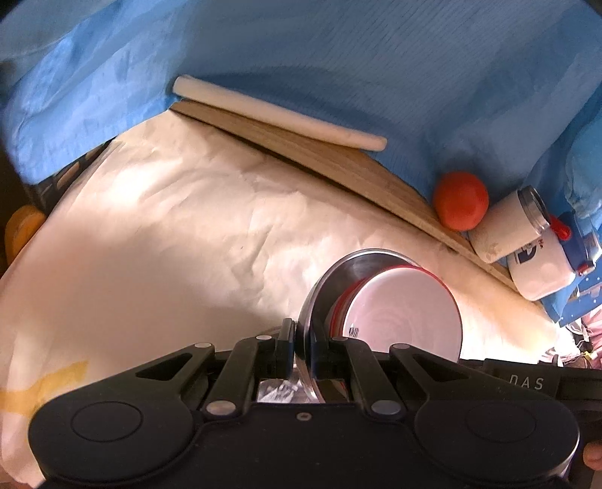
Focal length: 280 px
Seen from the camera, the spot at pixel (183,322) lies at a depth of 20.5 cm.
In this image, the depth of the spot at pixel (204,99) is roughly 22.7 cm.
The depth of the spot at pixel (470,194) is 27.1 cm.
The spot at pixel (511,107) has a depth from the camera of 19.9 cm.
